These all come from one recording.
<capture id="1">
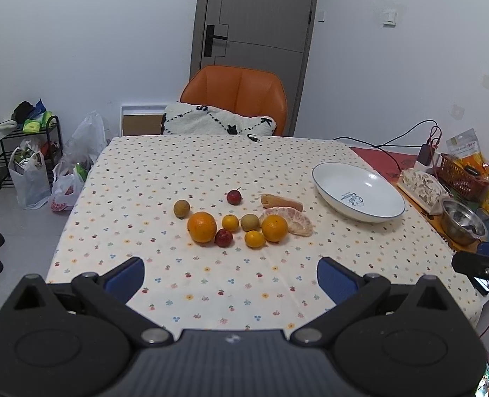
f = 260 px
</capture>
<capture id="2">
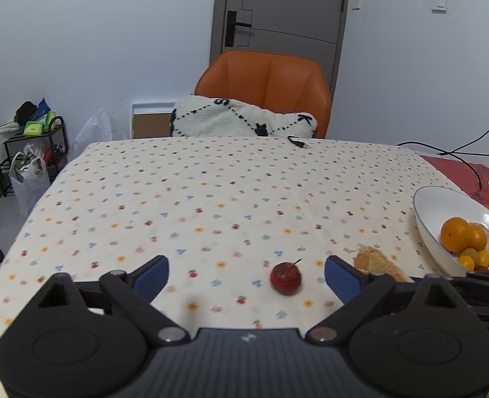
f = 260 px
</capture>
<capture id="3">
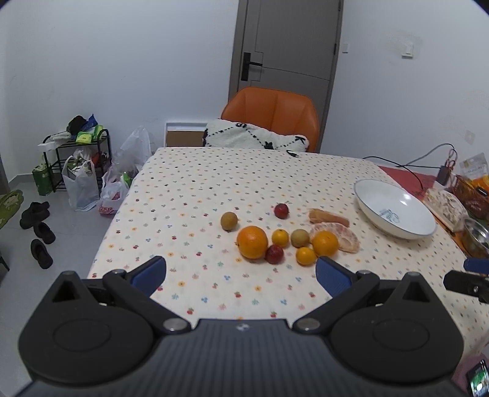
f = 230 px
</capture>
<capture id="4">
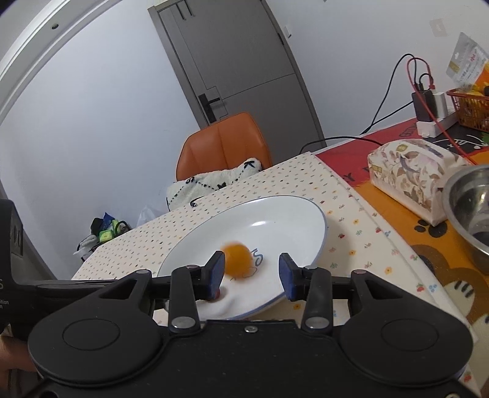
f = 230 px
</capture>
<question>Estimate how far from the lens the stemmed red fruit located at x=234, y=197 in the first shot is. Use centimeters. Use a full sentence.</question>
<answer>The estimated depth of the stemmed red fruit located at x=234, y=197 in the first shot from the camera is 44.3 centimeters.</answer>
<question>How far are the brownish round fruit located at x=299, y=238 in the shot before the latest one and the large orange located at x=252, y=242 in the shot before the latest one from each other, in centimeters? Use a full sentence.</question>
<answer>The brownish round fruit located at x=299, y=238 in the shot before the latest one and the large orange located at x=252, y=242 in the shot before the latest one are 7.7 centimeters apart.</answer>
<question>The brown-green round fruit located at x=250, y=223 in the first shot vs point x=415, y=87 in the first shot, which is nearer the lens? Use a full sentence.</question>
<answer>Measured from the camera, the closer of the brown-green round fruit located at x=250, y=223 in the first shot and point x=415, y=87 in the first shot is the brown-green round fruit located at x=250, y=223 in the first shot.</answer>
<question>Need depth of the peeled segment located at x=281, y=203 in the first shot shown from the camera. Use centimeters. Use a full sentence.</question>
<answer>Relative to the camera, the peeled segment located at x=281, y=203 in the first shot shown sits at a depth of 42.7 centimeters.</answer>
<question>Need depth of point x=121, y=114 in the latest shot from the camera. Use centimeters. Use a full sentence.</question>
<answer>Point x=121, y=114 in the latest shot is at a depth of 156.3 centimeters.</answer>
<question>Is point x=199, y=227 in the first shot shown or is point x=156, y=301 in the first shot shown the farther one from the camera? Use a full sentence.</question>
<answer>Given point x=199, y=227 in the first shot shown and point x=156, y=301 in the first shot shown, the farther one from the lens is point x=199, y=227 in the first shot shown.</answer>
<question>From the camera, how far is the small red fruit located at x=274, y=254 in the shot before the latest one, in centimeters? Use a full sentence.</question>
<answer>Looking through the camera, the small red fruit located at x=274, y=254 in the shot before the latest one is about 28.6 centimeters away.</answer>
